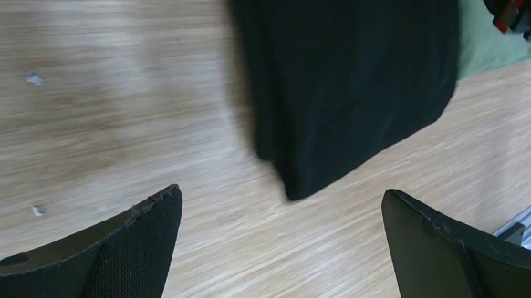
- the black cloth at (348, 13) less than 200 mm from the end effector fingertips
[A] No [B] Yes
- [B] Yes
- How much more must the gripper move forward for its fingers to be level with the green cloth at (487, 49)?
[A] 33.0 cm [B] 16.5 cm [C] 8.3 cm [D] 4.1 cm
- [B] 16.5 cm
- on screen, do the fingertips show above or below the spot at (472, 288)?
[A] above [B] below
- [A] above
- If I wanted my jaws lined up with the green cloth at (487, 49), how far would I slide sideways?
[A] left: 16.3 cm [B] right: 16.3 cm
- [B] right: 16.3 cm
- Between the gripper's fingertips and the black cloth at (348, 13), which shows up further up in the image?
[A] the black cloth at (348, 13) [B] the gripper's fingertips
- [A] the black cloth at (348, 13)
